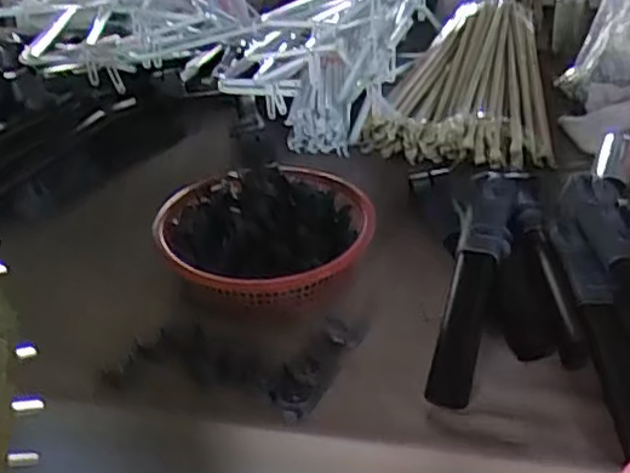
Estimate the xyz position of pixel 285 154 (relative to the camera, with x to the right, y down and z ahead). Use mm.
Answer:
(-58, -159, 1423)

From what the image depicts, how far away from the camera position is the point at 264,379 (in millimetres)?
883

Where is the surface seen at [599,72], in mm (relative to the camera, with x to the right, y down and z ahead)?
(569, -330, 1516)

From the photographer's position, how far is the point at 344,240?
1.051m

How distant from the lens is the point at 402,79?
1570 mm

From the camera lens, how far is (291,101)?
4.893 ft

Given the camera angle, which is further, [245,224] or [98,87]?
[98,87]

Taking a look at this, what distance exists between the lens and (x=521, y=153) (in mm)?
1340

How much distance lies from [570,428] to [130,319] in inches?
22.71

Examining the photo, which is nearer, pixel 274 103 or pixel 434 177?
pixel 434 177

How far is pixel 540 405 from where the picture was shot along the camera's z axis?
2.740 feet

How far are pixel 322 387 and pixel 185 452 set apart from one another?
0.184m

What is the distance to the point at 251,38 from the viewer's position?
1.803 metres

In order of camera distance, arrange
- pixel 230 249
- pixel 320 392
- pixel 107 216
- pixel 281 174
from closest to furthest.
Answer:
1. pixel 320 392
2. pixel 230 249
3. pixel 281 174
4. pixel 107 216

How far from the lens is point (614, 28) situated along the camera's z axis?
1.487 meters

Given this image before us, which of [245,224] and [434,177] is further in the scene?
[434,177]

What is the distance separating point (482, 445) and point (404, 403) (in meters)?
0.100

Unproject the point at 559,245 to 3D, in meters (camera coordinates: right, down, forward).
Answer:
(0.335, 0.012, 1.036)

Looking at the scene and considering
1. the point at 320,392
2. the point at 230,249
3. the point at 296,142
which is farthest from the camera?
the point at 296,142

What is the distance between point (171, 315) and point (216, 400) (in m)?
0.227

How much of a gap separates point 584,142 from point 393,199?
37.0 cm

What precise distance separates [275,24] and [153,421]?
113.9cm

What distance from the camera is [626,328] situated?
0.888m
